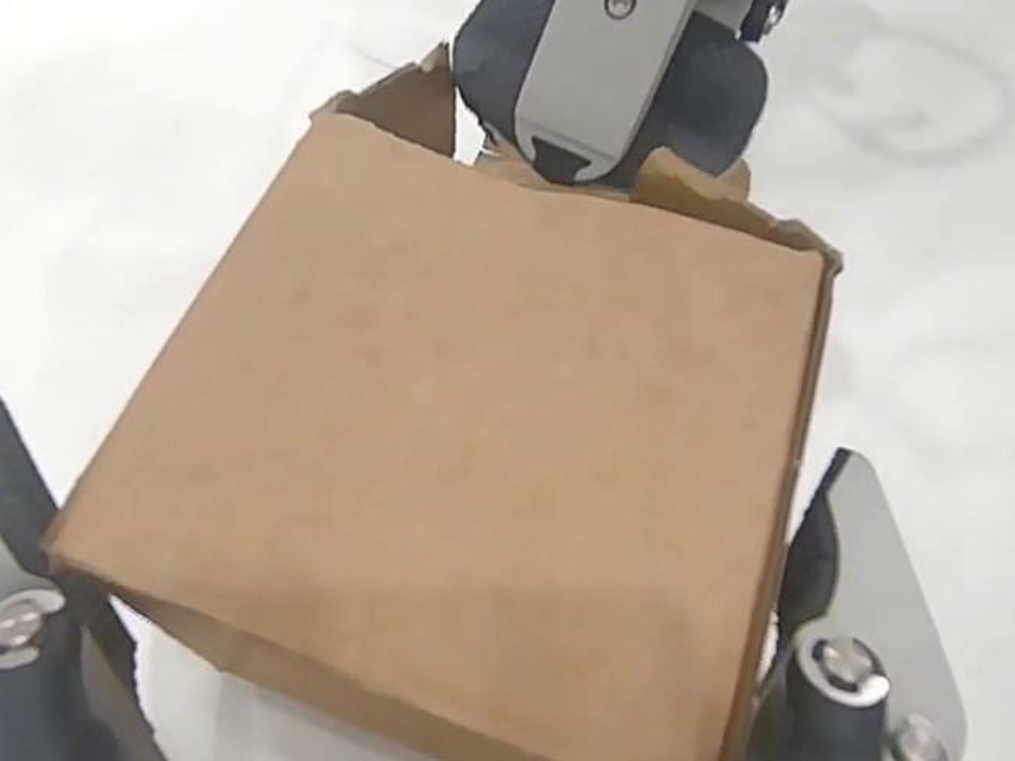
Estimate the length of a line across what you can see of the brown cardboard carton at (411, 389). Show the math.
True size ≈ 8.7 cm
Endpoints: (194, 301), (783, 541)
Size in the image = √((783 − 194)² + (541 − 301)²) = 636 px
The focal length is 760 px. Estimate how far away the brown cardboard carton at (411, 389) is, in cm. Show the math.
Distance from the camera = focal length × true size / size in the image = 760 × 8.7 / 636 = 10.4 cm
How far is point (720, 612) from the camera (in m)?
0.087
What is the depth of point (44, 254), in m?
0.216
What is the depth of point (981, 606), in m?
0.166
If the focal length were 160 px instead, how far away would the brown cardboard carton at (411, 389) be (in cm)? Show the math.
Distance from the camera = focal length × true size / size in the image = 160 × 8.7 / 636 = 2.2 cm
